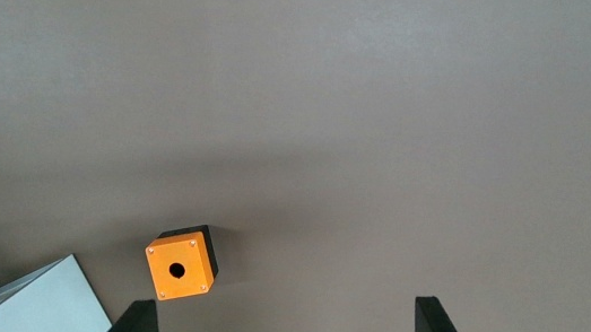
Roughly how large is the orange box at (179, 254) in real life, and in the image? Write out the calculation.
Physical size ≈ 9.0 cm
Endpoints: (174, 231), (190, 294)
Size in the image = √((190 − 174)² + (294 − 231)²) = 65 px
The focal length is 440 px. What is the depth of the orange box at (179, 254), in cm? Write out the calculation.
Distance from the camera = focal length × physical size ÷ size in the image = 440 × 9.0 ÷ 65 = 60.9 cm
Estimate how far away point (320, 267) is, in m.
0.647
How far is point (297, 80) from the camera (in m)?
0.606
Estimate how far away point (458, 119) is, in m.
0.610
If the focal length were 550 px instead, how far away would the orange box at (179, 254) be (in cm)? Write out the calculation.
Distance from the camera = focal length × physical size ÷ size in the image = 550 × 9.0 ÷ 65 = 76.2 cm
